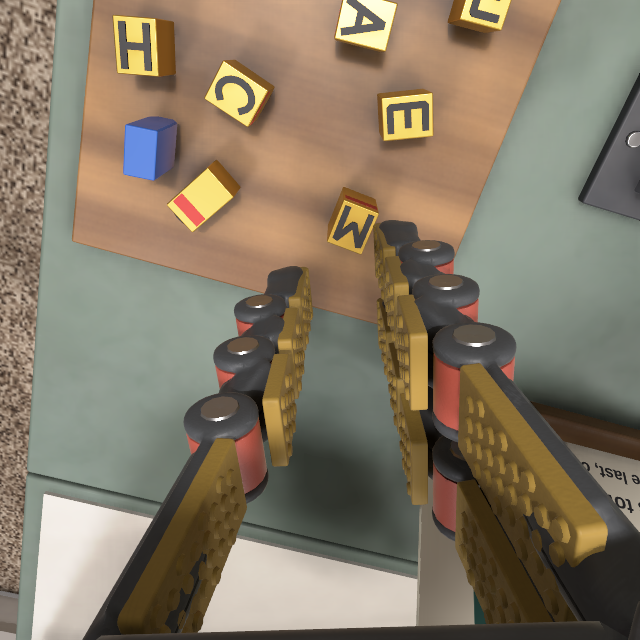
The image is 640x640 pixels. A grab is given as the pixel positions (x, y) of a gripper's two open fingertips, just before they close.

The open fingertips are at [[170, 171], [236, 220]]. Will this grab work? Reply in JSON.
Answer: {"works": false, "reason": "blocked"}

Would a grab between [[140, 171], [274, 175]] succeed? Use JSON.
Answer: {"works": false, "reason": "blocked"}

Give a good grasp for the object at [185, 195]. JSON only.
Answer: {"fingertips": [[169, 221], [247, 162]]}

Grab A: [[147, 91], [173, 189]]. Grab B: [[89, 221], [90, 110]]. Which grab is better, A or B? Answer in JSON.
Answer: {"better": "A", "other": "misses"}

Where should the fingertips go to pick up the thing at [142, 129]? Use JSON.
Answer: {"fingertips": [[121, 134], [198, 151]]}

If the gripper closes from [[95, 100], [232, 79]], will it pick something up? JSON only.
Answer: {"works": false, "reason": "blocked"}

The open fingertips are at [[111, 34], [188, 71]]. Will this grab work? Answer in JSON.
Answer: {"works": true}

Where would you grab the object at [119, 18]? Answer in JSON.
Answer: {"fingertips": [[105, 43], [197, 48]]}

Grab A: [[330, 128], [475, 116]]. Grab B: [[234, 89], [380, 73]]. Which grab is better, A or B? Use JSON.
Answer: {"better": "A", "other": "finger_hits_object"}

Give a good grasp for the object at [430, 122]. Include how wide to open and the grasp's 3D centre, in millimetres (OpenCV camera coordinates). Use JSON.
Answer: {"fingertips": [[354, 115], [450, 110]], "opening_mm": 44, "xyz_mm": [38, -96, 257]}

